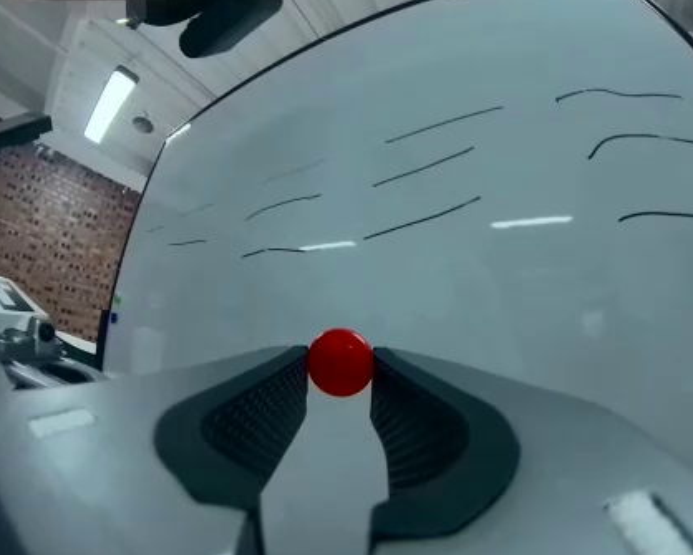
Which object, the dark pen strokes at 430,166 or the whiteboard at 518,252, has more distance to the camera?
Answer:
the dark pen strokes
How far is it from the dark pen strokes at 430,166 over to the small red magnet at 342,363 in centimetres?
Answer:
approximately 19.7 cm
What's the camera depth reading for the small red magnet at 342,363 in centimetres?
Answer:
approximately 10.7 cm
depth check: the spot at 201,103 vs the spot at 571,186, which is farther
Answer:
the spot at 201,103
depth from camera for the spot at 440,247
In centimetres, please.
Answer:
approximately 20.2 cm
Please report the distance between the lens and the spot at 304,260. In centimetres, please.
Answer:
approximately 26.5 cm
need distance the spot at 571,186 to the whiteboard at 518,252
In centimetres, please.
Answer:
approximately 7.5 cm
